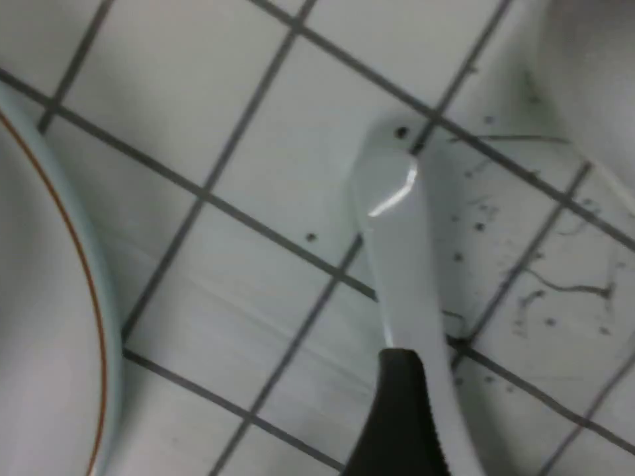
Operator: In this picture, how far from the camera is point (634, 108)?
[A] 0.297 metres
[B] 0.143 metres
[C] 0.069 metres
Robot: B
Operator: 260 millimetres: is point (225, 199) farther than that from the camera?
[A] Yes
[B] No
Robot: B
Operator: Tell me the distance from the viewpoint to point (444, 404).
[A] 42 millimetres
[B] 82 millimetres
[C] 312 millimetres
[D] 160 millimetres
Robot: D
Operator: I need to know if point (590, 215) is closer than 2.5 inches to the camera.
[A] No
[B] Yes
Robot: A
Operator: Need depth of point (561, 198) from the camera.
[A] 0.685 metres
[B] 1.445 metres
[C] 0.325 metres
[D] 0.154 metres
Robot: D
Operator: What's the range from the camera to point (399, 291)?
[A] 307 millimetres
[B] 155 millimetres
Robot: B
